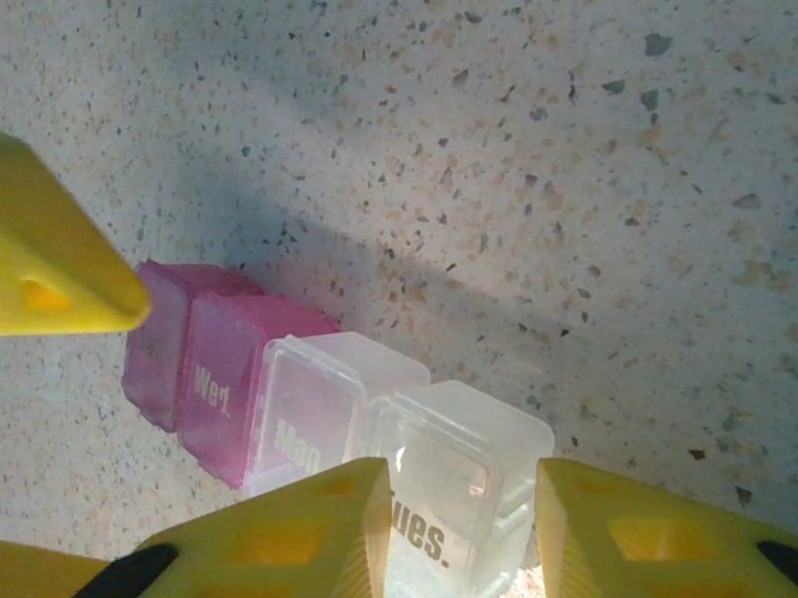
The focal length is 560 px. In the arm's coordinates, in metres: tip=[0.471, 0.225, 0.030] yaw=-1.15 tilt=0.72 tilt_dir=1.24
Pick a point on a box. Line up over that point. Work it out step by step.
Box: pixel (231, 330)
Where the gripper would land: (463, 485)
Gap right in the picture ≈ -0.056 m
Gap up in the picture ≈ 0.024 m
Picture right, in the arm's axes = (cos(yaw), sin(yaw)) = (cos(-1.15), sin(-1.15)) = (0.408, -0.913)
Picture up, in the arm's axes = (-sin(yaw), cos(yaw)) = (0.913, 0.408)
Move = gap right × picture right + gap up × picture up = -0.056 × (0.408, -0.913) + 0.024 × (0.913, 0.408) = (-0.001, 0.061) m
Goal = tip + move = (0.471, 0.225) + (-0.001, 0.061) = (0.470, 0.286) m
Length of the move = √((-0.001)² + 0.061²) = 0.061 m
Already lined up (within 0.02 m)? 0.061 ≥ 0.02, so no
